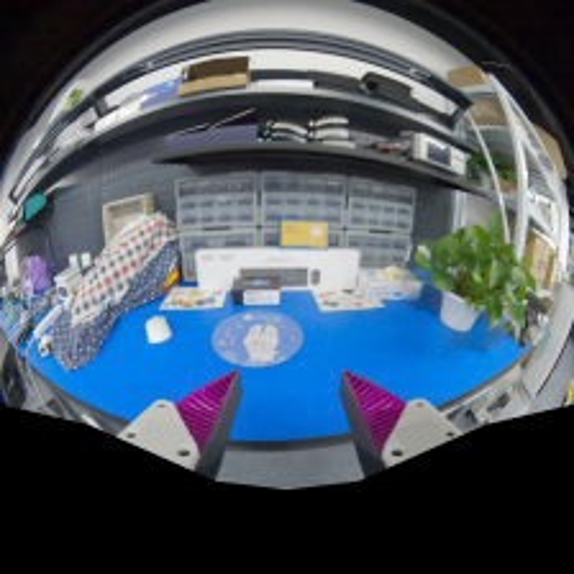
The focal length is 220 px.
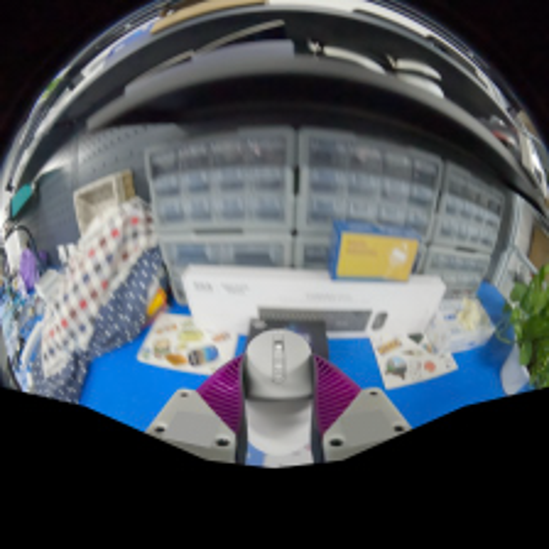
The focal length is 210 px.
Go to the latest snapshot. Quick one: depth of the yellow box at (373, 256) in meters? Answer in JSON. {"result_m": 0.319}
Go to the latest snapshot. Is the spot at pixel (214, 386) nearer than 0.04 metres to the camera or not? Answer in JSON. {"result": false}
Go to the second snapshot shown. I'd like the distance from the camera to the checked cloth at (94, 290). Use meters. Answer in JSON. {"result_m": 0.322}
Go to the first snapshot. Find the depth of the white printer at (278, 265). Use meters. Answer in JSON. {"result_m": 0.705}
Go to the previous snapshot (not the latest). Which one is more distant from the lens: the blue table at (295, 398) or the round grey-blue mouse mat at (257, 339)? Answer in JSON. {"result": "round grey-blue mouse mat"}
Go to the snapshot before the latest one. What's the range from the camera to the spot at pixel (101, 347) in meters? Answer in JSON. {"result_m": 0.410}
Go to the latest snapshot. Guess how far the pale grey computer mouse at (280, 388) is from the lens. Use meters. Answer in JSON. {"result_m": 0.123}
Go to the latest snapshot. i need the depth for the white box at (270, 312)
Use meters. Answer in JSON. {"result_m": 0.396}
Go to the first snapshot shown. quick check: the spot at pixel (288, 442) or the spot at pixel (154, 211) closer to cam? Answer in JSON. {"result": "spot at pixel (288, 442)"}
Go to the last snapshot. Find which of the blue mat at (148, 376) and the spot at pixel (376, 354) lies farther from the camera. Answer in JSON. {"result": "spot at pixel (376, 354)"}
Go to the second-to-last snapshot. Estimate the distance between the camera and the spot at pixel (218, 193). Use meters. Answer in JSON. {"result_m": 0.658}
